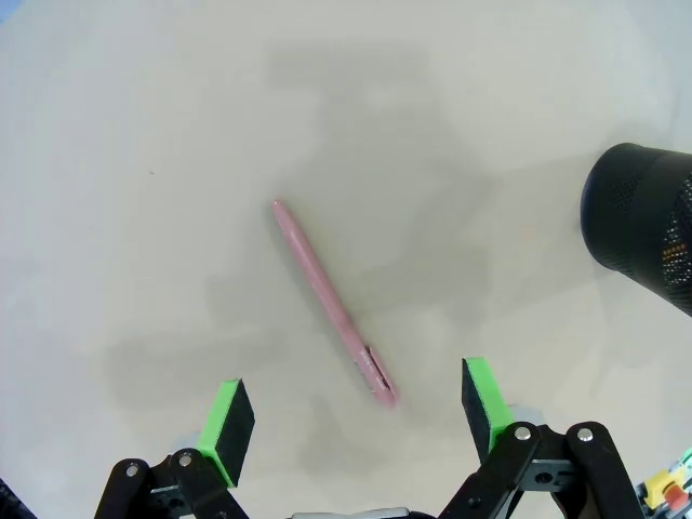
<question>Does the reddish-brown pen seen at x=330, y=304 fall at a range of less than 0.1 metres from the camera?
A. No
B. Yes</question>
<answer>A. No</answer>
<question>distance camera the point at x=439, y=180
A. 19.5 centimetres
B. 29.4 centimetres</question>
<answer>A. 19.5 centimetres</answer>
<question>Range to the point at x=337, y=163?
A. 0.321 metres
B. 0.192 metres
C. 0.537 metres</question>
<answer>B. 0.192 metres</answer>
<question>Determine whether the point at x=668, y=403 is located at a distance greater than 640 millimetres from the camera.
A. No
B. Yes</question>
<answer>A. No</answer>
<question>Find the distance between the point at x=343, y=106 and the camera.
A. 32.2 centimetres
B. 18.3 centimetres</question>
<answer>B. 18.3 centimetres</answer>
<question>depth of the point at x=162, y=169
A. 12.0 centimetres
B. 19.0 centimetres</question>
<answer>B. 19.0 centimetres</answer>
